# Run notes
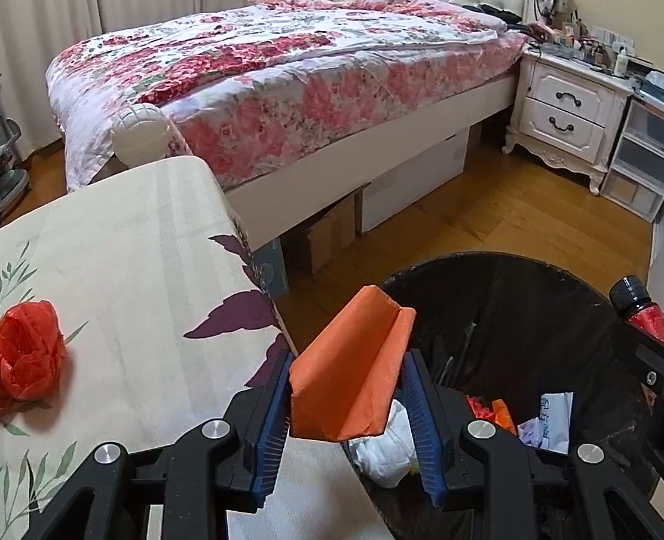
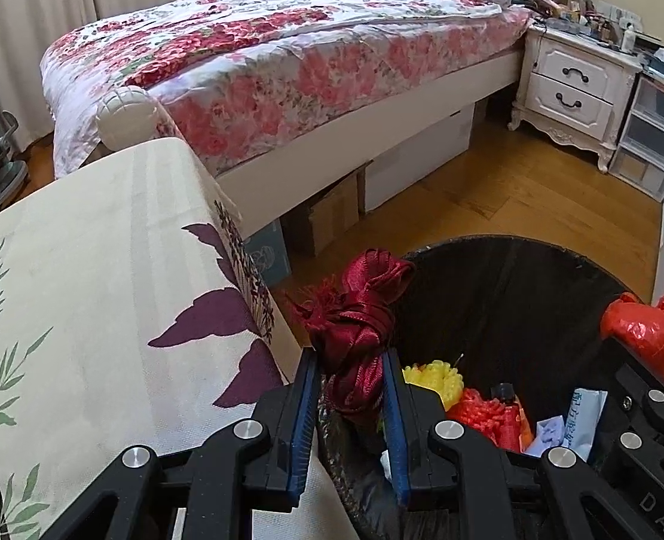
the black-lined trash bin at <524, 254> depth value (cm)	28
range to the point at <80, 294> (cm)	17
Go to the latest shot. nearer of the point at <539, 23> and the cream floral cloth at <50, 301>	cream floral cloth at <50, 301>
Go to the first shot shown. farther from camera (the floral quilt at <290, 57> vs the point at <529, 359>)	floral quilt at <290, 57>
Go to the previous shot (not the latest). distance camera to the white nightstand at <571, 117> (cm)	130
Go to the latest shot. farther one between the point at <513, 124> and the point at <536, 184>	point at <513, 124>
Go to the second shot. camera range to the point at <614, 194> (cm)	123
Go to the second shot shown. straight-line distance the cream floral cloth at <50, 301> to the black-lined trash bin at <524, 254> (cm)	34
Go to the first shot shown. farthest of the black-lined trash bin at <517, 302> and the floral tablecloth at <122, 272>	black-lined trash bin
